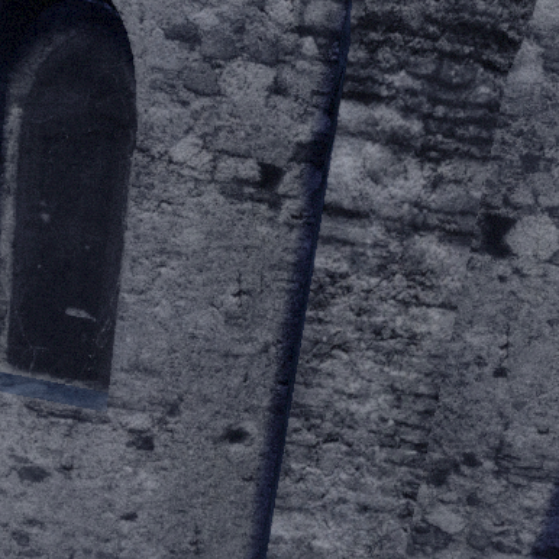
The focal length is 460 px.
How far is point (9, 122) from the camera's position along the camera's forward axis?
346cm

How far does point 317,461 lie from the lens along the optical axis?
6.29 ft

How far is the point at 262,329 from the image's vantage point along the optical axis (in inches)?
120

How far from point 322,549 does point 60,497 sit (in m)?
2.12

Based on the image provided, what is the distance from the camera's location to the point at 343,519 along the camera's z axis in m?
1.90

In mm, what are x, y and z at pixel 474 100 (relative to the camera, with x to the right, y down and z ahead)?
(779, -693, 1952)

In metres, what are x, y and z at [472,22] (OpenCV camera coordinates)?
(0.73, -0.95, 1.90)

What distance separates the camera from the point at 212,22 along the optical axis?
9.95 ft

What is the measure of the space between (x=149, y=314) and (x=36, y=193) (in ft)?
4.19

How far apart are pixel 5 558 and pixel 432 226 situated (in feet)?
11.8

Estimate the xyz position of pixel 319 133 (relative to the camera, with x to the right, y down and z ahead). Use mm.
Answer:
(250, -870, 3018)

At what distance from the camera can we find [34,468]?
10.2ft

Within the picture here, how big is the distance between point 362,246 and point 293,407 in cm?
74

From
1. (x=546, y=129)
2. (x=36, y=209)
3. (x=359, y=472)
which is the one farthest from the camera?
(x=36, y=209)

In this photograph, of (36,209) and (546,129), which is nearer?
(546,129)

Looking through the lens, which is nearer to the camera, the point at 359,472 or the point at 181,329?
the point at 359,472

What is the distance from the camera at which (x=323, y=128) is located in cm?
302

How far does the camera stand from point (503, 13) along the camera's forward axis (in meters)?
1.88

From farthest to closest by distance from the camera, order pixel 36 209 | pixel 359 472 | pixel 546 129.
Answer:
pixel 36 209 > pixel 546 129 > pixel 359 472

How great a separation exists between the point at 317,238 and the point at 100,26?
249 cm

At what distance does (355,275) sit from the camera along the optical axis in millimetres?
1940

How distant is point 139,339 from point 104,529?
1392 millimetres

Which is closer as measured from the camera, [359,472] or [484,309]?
[359,472]
